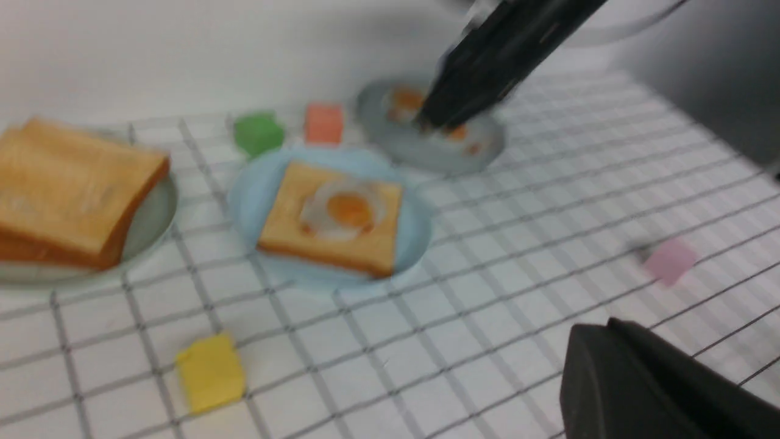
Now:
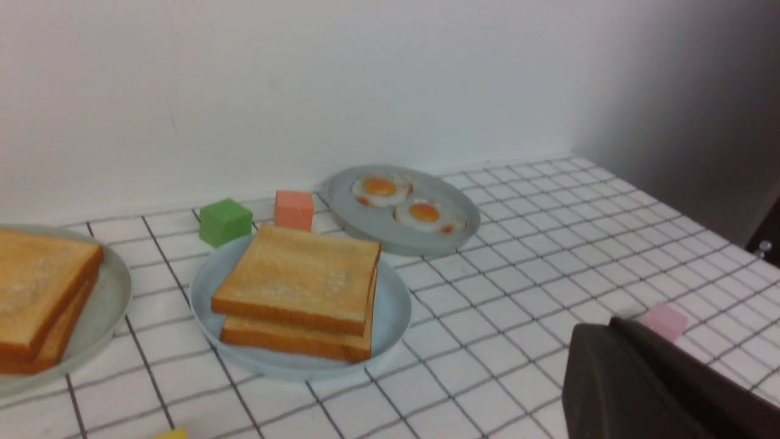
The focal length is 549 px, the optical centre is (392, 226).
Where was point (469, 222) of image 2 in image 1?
[495, 143]
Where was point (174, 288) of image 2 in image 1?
[213, 194]
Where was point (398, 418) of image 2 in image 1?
[414, 330]
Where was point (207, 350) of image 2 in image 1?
[244, 256]
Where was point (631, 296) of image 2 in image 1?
[645, 227]
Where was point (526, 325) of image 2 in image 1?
[538, 251]
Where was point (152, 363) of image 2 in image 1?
[198, 267]
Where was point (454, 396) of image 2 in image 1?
[465, 313]
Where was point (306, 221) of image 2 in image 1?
[335, 135]
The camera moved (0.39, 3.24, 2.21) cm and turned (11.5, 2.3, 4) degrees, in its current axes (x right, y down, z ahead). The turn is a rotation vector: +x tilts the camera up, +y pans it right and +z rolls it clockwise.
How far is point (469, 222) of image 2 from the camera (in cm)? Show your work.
Same point in image 1: (495, 143)
Lens distortion: small
Without the rotation = (495, 143) rotated by (-11.5, -2.3, -4) degrees = (469, 248)
Shift in y = 248 - 222 = 26 px
Pixels from centre = 248 - 226 = 22 px
Depth = (focal length · move down - pixels from centre · move ahead) / shift = (549 · 3.24 - 22 · 2.21) / 26 = (1778.76 - 48.62) / 26 = 1730.14 / 26 = 66.5 cm
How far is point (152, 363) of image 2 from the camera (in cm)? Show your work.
Same point in image 1: (198, 267)
Lens distortion: small
Without the rotation = (198, 267) rotated by (-11.5, -2.3, -4) degrees = (172, 398)
Shift in y = 398 - 363 = 35 px
Pixels from centre = 398 - 226 = 172 px
Depth = (focal length · move down - pixels from centre · move ahead) / shift = (549 · 3.24 - 172 · 2.21) / 35 = (1778.76 - 380.12) / 35 = 1398.64 / 35 = 40.0 cm
